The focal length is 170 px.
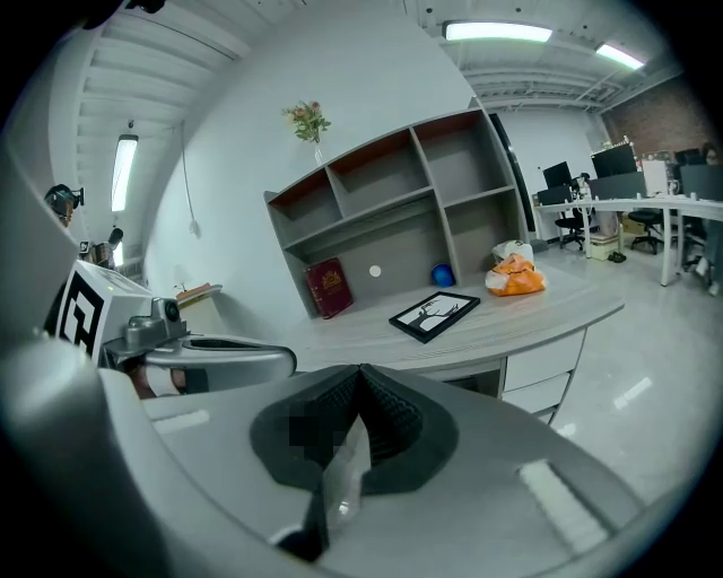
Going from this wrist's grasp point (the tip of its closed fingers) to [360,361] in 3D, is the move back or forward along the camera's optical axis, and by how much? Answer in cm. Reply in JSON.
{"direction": "forward", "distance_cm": 24.5}

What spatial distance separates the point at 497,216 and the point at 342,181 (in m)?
0.612

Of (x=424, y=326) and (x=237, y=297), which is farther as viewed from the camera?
(x=237, y=297)

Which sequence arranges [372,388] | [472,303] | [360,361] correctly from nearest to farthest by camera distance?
[372,388]
[360,361]
[472,303]

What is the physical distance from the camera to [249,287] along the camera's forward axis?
97.1 centimetres

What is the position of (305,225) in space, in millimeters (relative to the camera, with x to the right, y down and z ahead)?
(-260, -266, 737)

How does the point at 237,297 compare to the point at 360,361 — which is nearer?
the point at 360,361

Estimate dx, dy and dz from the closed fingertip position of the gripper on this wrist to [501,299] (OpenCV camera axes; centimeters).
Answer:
(36.1, -1.0, 25.8)

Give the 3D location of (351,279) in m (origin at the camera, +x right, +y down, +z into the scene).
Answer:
(-0.047, -0.017, 0.760)

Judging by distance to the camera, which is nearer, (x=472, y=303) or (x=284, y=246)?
(x=472, y=303)

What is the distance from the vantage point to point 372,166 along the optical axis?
58.9 cm

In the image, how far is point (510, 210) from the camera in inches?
17.57

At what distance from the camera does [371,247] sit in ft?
2.269

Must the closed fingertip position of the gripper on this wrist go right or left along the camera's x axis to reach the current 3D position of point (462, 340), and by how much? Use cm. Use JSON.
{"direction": "right", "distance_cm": 20.4}

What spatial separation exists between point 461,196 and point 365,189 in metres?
0.367

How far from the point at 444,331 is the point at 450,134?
0.683 m

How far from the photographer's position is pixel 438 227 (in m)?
0.595

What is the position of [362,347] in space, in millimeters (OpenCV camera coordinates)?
(-1, 159, 407)

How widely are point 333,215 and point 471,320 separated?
627 millimetres

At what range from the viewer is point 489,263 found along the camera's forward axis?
569 millimetres

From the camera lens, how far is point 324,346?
46.8cm

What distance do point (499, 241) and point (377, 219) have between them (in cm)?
48.1

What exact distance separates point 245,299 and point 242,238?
41.0 centimetres

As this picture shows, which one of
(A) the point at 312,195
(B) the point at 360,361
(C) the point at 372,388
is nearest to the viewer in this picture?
(C) the point at 372,388

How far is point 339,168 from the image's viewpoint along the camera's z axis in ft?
1.860

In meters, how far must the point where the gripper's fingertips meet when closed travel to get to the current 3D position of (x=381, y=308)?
0.504

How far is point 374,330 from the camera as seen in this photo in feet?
1.537
